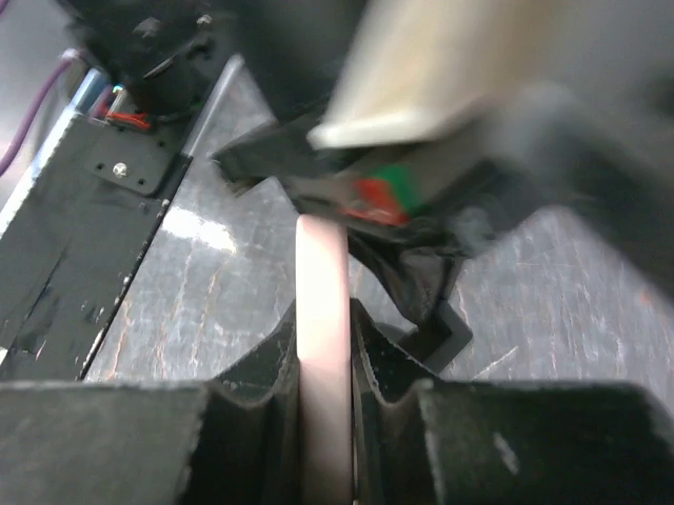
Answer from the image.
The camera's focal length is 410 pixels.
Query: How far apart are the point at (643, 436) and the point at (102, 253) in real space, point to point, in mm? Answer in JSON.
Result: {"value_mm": 393}
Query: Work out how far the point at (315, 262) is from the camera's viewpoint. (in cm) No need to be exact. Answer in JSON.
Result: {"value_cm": 10}
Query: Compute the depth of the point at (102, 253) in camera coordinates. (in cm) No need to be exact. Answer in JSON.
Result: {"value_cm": 35}
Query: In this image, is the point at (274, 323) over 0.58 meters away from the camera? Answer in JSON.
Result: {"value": false}
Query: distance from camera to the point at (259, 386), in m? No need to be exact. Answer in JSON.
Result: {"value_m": 0.08}
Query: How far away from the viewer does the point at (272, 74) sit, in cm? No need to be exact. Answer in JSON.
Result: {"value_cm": 9}
